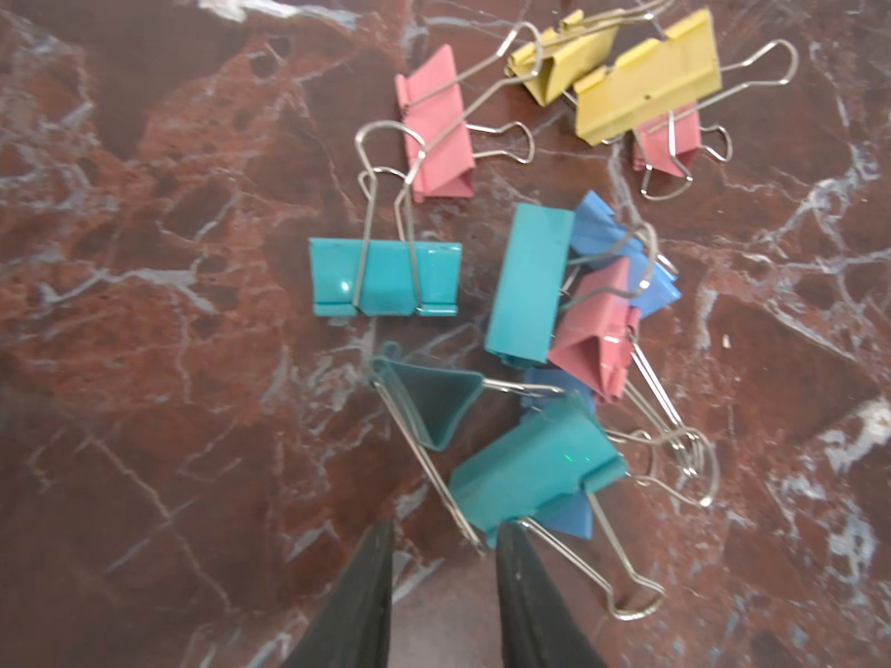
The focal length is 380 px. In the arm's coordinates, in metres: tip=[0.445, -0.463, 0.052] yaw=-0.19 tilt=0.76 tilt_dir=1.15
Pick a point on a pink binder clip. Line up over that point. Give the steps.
Pink binder clip: at (596, 337)
Spot straight below the gripper: (421, 516)
Gap right in the picture ≈ 0.051 m
Gap up in the picture ≈ 0.054 m
Picture right, in the arm's axes = (cos(yaw), sin(yaw)) = (cos(-0.19), sin(-0.19)) = (0.982, -0.189)
Picture up, in the arm's axes = (-sin(yaw), cos(yaw)) = (0.189, 0.982)
Move = gap right · picture right + gap up · picture up = 0.051 · (0.982, -0.189) + 0.054 · (0.189, 0.982) = (0.060, 0.043) m
Goal = tip + move = (0.445, -0.463) + (0.060, 0.043) = (0.505, -0.420) m
Length of the move = √(0.060² + 0.043²) = 0.074 m
Lined up already (within 0.02 m)? 0.074 ≥ 0.02, so no
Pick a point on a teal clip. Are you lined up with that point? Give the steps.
Teal clip: at (536, 254)
Spot straight below the gripper: (421, 516)
Gap right in the picture ≈ 0.032 m
Gap up in the picture ≈ 0.081 m
Picture right, in the arm's axes = (cos(yaw), sin(yaw)) = (cos(-0.19), sin(-0.19)) = (0.982, -0.189)
Picture up, in the arm's axes = (-sin(yaw), cos(yaw)) = (0.189, 0.982)
Move = gap right · picture right + gap up · picture up = 0.032 · (0.982, -0.189) + 0.081 · (0.189, 0.982) = (0.047, 0.073) m
Goal = tip + move = (0.445, -0.463) + (0.047, 0.073) = (0.492, -0.390) m
Length of the move = √(0.047² + 0.073²) = 0.087 m
Lined up (within 0.02 m)? 0.087 ≥ 0.02, so no
